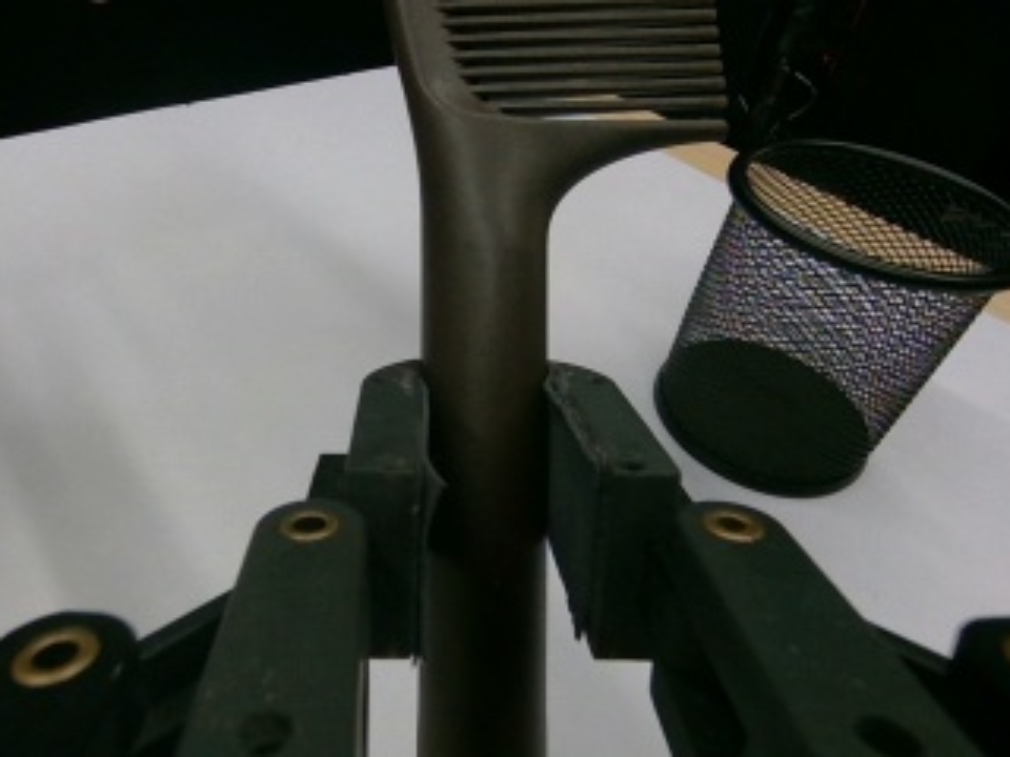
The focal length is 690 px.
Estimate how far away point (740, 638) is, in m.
0.053
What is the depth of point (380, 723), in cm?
18.1
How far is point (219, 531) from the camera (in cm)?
22.1
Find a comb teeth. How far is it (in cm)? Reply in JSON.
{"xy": [553, 55], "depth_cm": 8.7}
